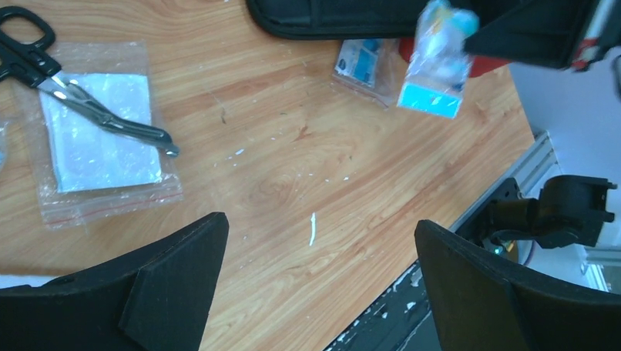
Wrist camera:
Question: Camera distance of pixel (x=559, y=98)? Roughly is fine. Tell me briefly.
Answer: Pixel (x=559, y=98) lies at roughly 64 centimeters from the camera.

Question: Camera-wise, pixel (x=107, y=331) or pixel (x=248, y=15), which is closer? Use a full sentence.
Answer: In the depth comparison of pixel (x=107, y=331) and pixel (x=248, y=15), the closer one is pixel (x=107, y=331).

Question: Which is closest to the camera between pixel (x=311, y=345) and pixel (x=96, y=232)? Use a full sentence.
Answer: In the depth comparison of pixel (x=311, y=345) and pixel (x=96, y=232), the closer one is pixel (x=96, y=232).

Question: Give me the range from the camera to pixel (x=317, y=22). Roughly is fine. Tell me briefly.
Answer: Judging by eye, pixel (x=317, y=22) is 34 centimeters from the camera.

